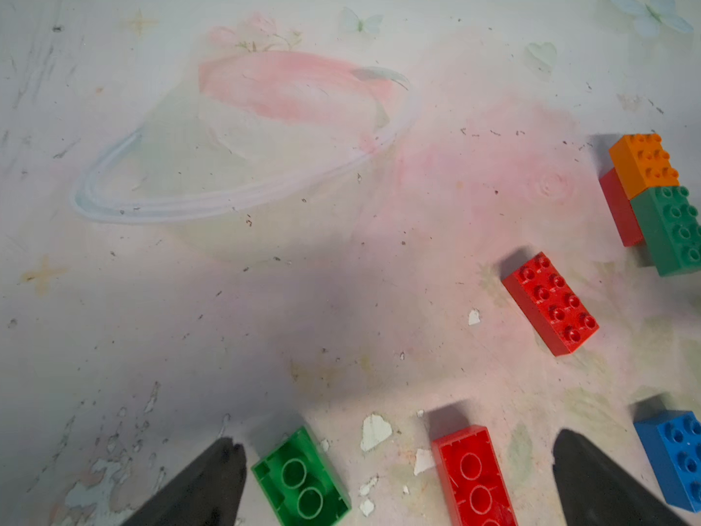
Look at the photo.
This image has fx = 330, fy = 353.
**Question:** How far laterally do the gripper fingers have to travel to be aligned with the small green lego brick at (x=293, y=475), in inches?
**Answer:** Maybe 2.2 in left.

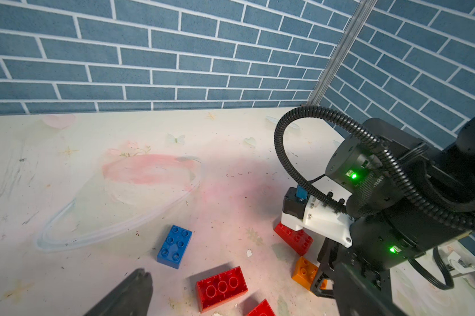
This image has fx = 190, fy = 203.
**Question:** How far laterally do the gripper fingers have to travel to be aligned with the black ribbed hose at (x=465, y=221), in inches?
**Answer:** Maybe 6.5 in right.

